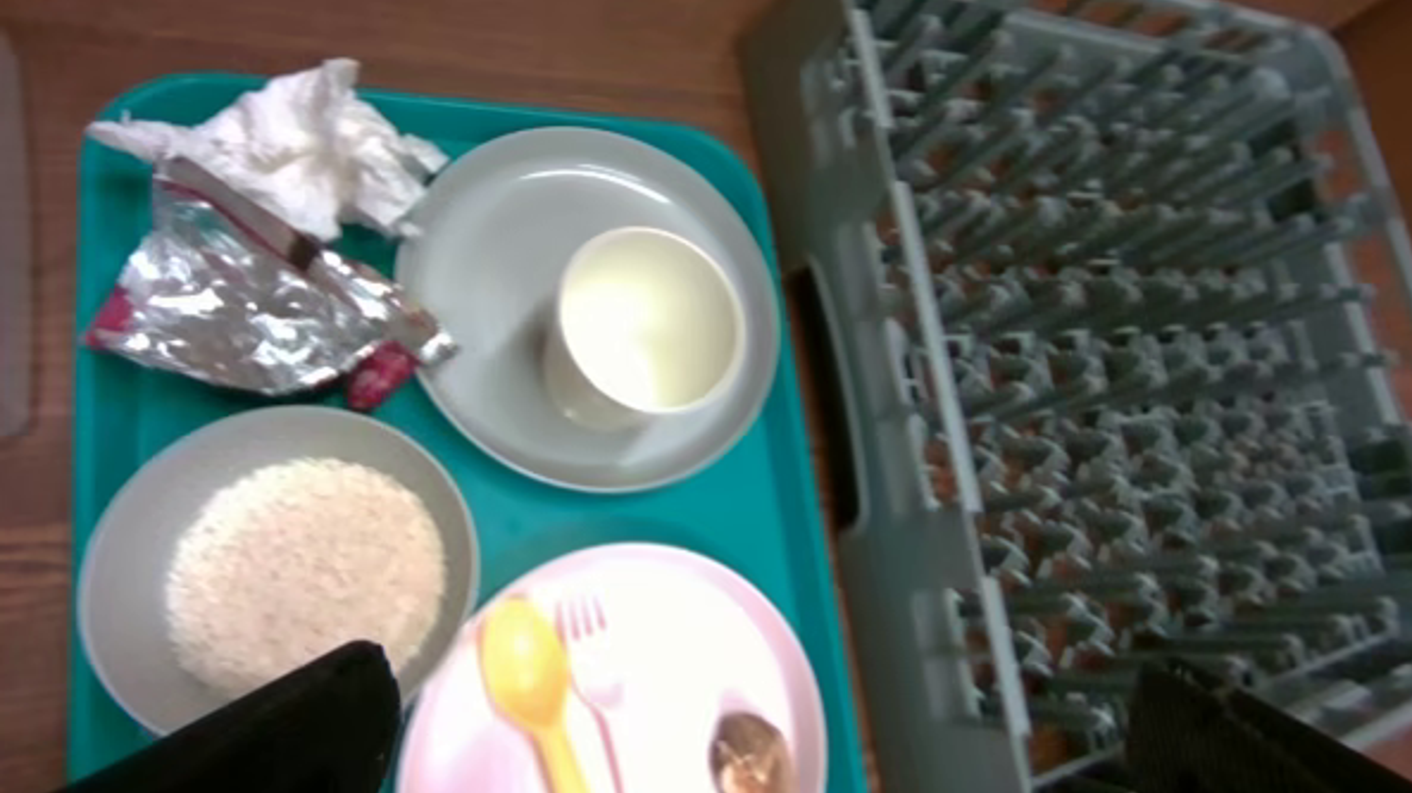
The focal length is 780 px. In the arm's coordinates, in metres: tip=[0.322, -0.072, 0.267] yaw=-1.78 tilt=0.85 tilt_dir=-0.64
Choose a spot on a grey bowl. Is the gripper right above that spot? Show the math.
Grey bowl: at (272, 434)
Where the gripper would land: (485, 652)
Error right in the picture ~ -0.087 m
Error up in the picture ~ 0.079 m
Picture right, in the arm's axes = (cos(yaw), sin(yaw)) = (cos(-1.78), sin(-1.78)) = (-0.208, -0.978)
Picture up, in the arm's axes = (-sin(yaw), cos(yaw)) = (0.978, -0.208)
Move = error right * picture right + error up * picture up = -0.087 * (-0.208, -0.978) + 0.079 * (0.978, -0.208) = (0.095, 0.069) m
Target = tip + move = (0.322, -0.072) + (0.095, 0.069) = (0.417, -0.003) m
Distance to move = sqrt(0.095**2 + 0.069**2) = 0.117 m
Lined up (within 0.02 m)? 0.117 >= 0.02, so no
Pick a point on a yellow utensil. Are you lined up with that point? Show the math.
Yellow utensil: at (527, 672)
Where the gripper would land: (485, 652)
Error right in the picture ~ 0.019 m
Error up in the picture ~ -0.007 m
Picture right, in the arm's axes = (cos(yaw), sin(yaw)) = (cos(-1.78), sin(-1.78)) = (-0.208, -0.978)
Picture up, in the arm's axes = (-sin(yaw), cos(yaw)) = (0.978, -0.208)
Move = error right * picture right + error up * picture up = 0.019 * (-0.208, -0.978) + (-0.007) * (0.978, -0.208) = (-0.011, -0.017) m
Target = tip + move = (0.322, -0.072) + (-0.011, -0.017) = (0.311, -0.089) m
Distance to move = sqrt((-0.011)**2 + (-0.017)**2) = 0.02025 m
Lined up (within 0.02 m)? 0.02025 >= 0.02, so no
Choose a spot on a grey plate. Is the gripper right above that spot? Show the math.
Grey plate: at (553, 184)
Where the gripper would land: (485, 652)
Error right in the picture ~ 0.009 m
Error up in the picture ~ 0.230 m
Picture right, in the arm's axes = (cos(yaw), sin(yaw)) = (cos(-1.78), sin(-1.78)) = (-0.208, -0.978)
Picture up, in the arm's axes = (-sin(yaw), cos(yaw)) = (0.978, -0.208)
Move = error right * picture right + error up * picture up = 0.009 * (-0.208, -0.978) + 0.230 * (0.978, -0.208) = (0.223, -0.057) m
Target = tip + move = (0.322, -0.072) + (0.223, -0.057) = (0.545, -0.129) m
Distance to move = sqrt(0.223**2 + (-0.057)**2) = 0.230 m
Lined up (within 0.02 m)? 0.230 >= 0.02, so no
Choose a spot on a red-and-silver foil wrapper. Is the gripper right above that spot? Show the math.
Red-and-silver foil wrapper: at (263, 325)
Where the gripper would land: (485, 652)
Error right in the picture ~ -0.098 m
Error up in the picture ~ 0.120 m
Picture right, in the arm's axes = (cos(yaw), sin(yaw)) = (cos(-1.78), sin(-1.78)) = (-0.208, -0.978)
Picture up, in the arm's axes = (-sin(yaw), cos(yaw)) = (0.978, -0.208)
Move = error right * picture right + error up * picture up = -0.098 * (-0.208, -0.978) + 0.120 * (0.978, -0.208) = (0.138, 0.071) m
Target = tip + move = (0.322, -0.072) + (0.138, 0.071) = (0.460, -0.001) m
Distance to move = sqrt(0.138**2 + 0.071**2) = 0.155 m
Lined up (within 0.02 m)? 0.155 >= 0.02, so no
